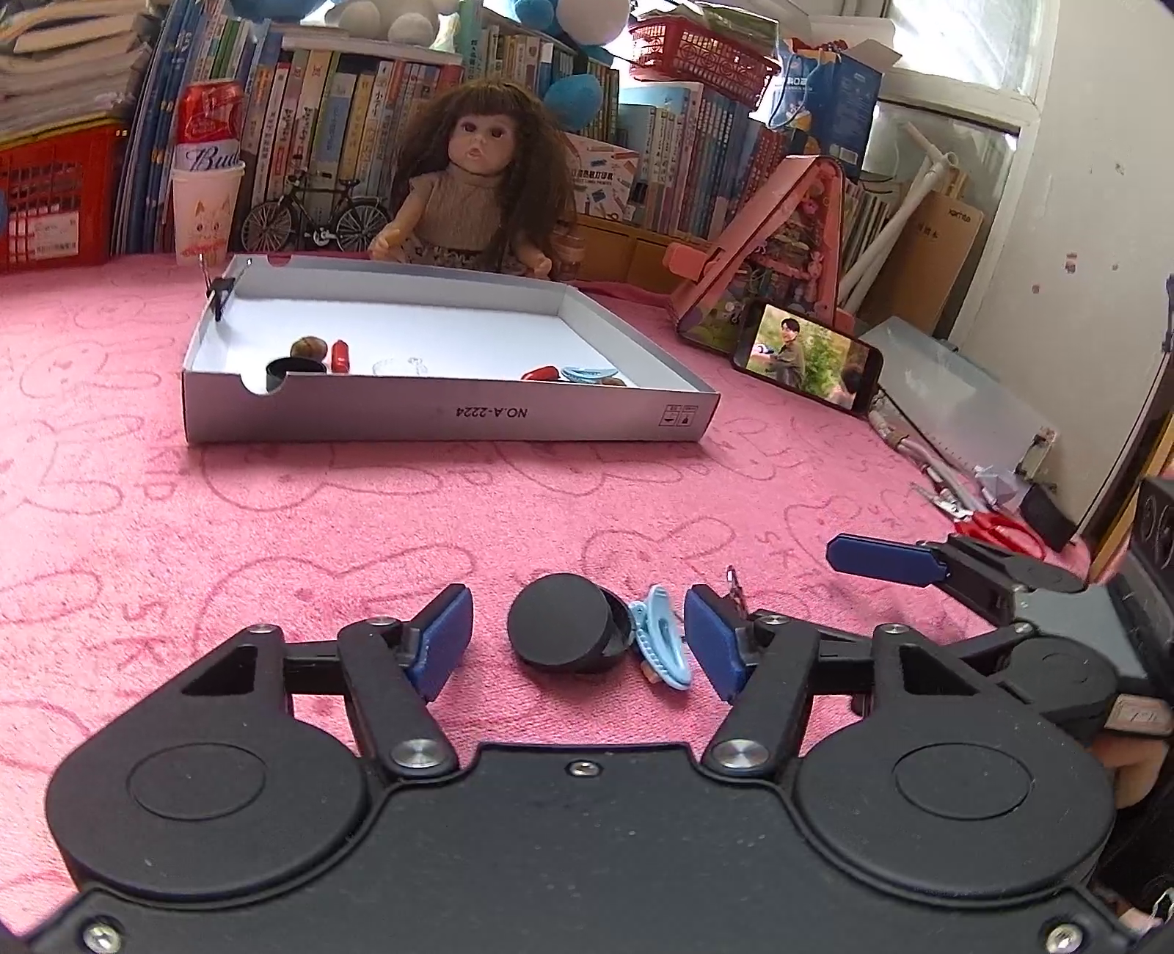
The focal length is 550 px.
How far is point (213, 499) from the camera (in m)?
0.179
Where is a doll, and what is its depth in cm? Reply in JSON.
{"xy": [475, 197], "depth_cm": 49.0}
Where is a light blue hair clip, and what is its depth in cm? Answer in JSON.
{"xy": [663, 641], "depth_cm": 18.2}
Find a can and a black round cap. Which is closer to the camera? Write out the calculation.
Can: at (210, 120), depth ≈ 32.6 cm
Black round cap: at (568, 632), depth ≈ 16.2 cm
Compare the depths: 16.2 < 32.6
Closer to the camera: black round cap
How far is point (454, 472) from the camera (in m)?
0.244
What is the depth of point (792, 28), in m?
0.714
